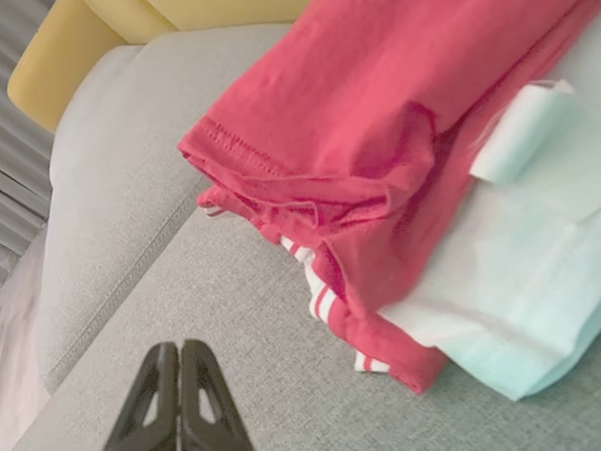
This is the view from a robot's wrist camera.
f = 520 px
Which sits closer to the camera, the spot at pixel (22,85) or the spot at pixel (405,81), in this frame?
the spot at pixel (405,81)
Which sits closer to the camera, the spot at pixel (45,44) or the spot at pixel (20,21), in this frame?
the spot at pixel (45,44)
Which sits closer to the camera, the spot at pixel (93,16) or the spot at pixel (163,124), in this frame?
the spot at pixel (163,124)
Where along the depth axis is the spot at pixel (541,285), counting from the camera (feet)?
roughly 0.5 feet
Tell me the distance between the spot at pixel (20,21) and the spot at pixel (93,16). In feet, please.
roughly 3.2 feet
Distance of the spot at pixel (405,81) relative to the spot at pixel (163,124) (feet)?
roughly 1.9 feet
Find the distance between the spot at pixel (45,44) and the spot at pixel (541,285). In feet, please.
roughly 9.1 feet
